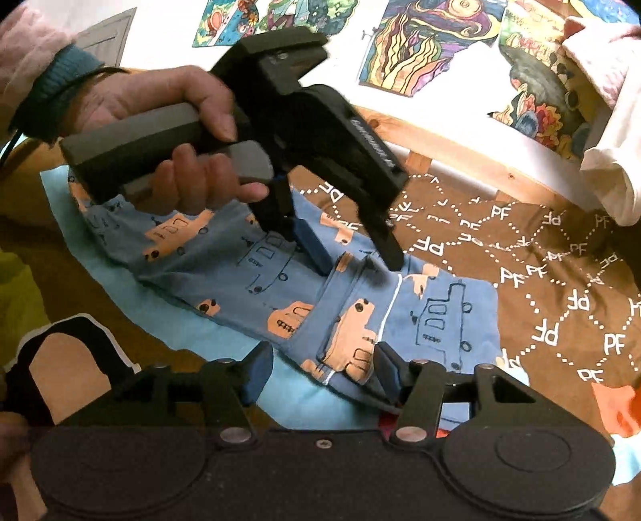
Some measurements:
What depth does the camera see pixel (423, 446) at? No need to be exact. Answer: 5 cm, roughly.
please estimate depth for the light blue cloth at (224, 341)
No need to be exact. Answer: It's about 18 cm away.
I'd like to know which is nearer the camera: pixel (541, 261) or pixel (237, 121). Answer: I'd say pixel (237, 121).
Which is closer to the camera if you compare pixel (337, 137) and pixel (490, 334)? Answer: That's pixel (337, 137).
